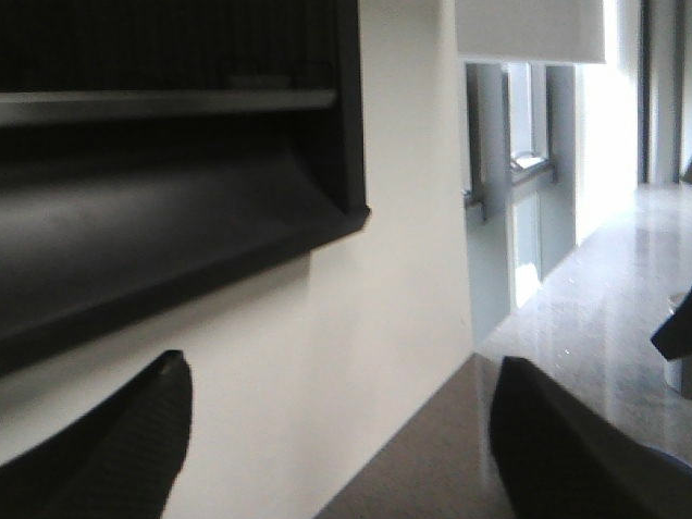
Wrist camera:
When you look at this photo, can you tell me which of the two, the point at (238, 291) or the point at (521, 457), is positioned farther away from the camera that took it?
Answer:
the point at (238, 291)
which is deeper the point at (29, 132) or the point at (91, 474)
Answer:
the point at (29, 132)
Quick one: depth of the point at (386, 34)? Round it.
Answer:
~63 centimetres
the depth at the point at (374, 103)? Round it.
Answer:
~62 centimetres
